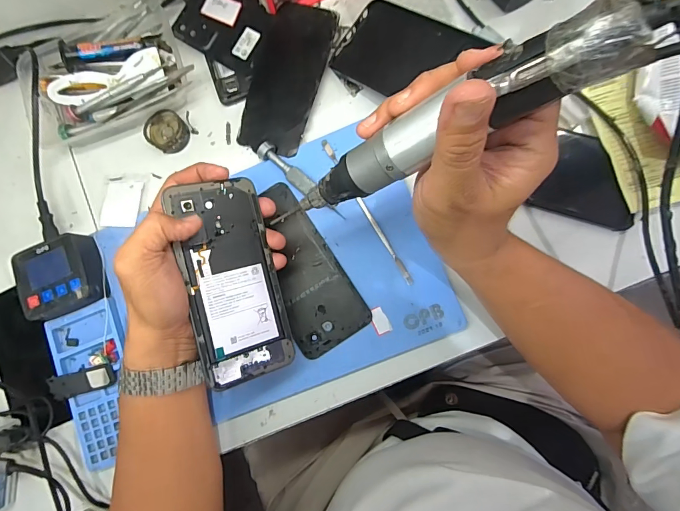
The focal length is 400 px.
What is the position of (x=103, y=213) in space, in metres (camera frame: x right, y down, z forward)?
(-0.245, -0.043, 0.400)

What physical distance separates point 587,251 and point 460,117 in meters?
0.266

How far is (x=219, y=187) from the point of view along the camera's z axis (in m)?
0.323

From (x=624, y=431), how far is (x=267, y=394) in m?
0.299

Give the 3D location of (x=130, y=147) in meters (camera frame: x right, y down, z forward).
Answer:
(-0.220, -0.113, 0.404)

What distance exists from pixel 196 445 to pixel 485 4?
1.638 ft

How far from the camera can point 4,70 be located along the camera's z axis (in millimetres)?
418

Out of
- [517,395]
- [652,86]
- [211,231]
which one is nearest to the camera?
[211,231]

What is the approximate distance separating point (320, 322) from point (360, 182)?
169 millimetres

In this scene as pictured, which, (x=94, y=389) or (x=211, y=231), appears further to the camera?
(x=94, y=389)

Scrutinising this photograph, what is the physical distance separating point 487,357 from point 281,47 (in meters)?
0.454

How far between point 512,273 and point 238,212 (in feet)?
0.709

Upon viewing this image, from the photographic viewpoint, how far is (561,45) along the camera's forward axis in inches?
6.58

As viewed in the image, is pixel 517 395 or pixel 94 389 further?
pixel 517 395

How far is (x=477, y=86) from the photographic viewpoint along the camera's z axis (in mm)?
165

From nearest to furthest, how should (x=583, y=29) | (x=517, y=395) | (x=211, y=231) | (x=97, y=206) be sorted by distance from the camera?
(x=583, y=29) < (x=211, y=231) < (x=97, y=206) < (x=517, y=395)

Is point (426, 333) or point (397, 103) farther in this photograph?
point (426, 333)

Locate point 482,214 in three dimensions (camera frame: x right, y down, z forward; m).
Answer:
(0.079, -0.023, 0.225)

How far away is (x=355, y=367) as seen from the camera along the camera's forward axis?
1.207 feet

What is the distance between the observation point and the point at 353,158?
0.242 meters

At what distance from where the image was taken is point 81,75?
0.398 metres

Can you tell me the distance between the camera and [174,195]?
0.305 meters

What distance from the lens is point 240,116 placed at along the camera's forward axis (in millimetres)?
406
